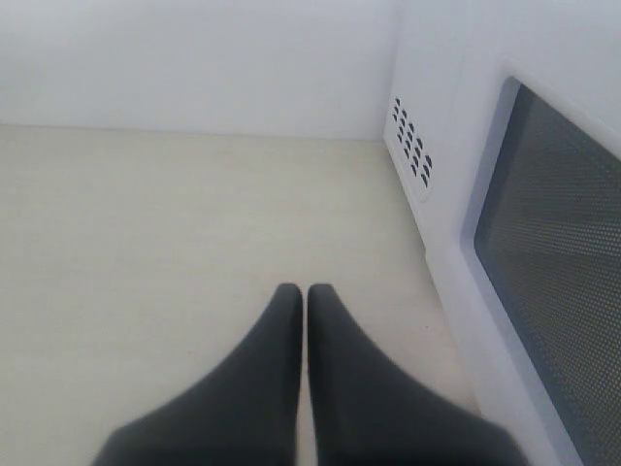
Input: Find out if the spot at pixel (266, 126) is farther than 300mm from the camera
Answer yes or no.
Output: Yes.
Input: depth from camera for the spot at pixel (235, 25)
Report lengths in mm.
Output: Approx. 603mm.
Input: camera to the spot at pixel (89, 16) distance pls
Report lengths in mm.
Output: Approx. 587mm.
Input: Which is the more distant of the spot at pixel (44, 110) and the spot at pixel (90, 235)?
Output: The spot at pixel (44, 110).
Input: How far is the spot at pixel (507, 368) from where the picture was taken in mm?
Output: Approx. 286mm.
Input: So how far is the spot at pixel (44, 110) from the spot at pixel (507, 368) in mm?
Output: Approx. 646mm.
Input: What's the camera's distance to the spot at pixel (461, 401) in mm?
Output: Approx. 330mm.
